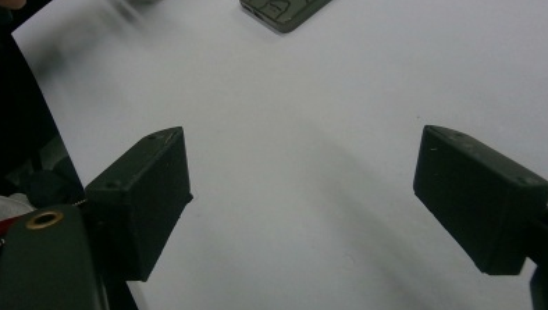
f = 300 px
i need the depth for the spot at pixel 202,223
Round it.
18 centimeters
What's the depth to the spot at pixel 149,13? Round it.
35 centimeters
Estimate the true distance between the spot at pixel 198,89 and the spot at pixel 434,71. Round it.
17 centimeters
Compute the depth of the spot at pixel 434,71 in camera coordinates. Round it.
18 centimeters
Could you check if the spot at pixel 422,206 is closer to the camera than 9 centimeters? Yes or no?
No
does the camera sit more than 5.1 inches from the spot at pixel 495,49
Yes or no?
Yes
